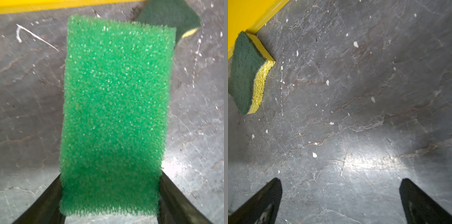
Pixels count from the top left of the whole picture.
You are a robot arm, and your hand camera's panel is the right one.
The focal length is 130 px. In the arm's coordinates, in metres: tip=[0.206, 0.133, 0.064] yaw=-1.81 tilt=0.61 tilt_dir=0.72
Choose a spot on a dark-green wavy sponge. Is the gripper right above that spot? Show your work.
Dark-green wavy sponge: pixel (245, 73)
Spot straight below the gripper: (364, 153)
Error right in the image ~ -0.186 m
Error up in the image ~ 0.093 m
Image right, in the arm's axes = (cos(yaw), sin(yaw)) = (cos(-1.81), sin(-1.81)) = (-0.237, -0.972)
Image up, in the arm's axes = (-sin(yaw), cos(yaw)) = (0.972, -0.237)
Move = error right * image right + error up * image up = -0.186 * (-0.237, -0.972) + 0.093 * (0.972, -0.237) = (0.134, 0.159) m
Goal = tip + move = (0.206, 0.133) + (0.134, 0.159) = (0.340, 0.292) m
Distance to move = sqrt(0.134**2 + 0.159**2) = 0.208 m
Lined up (within 0.02 m)? 0.208 >= 0.02, so no
